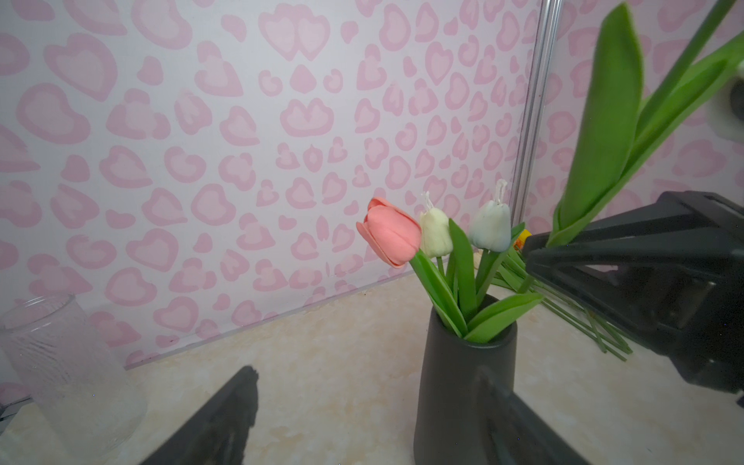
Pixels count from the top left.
Is the gripper currently to the right of the dark cylindrical vase, so that it must move left? Yes or no? no
In the gripper's camera frame: up or down to point at the dark cylindrical vase? down
What forward advance puts the fingertips level with the dark cylindrical vase? Round it. 7 centimeters
distance from camera to the pink tulip? Round it. 17 centimeters
does the gripper need to shift left to line up with the pink tulip
Yes or no? no
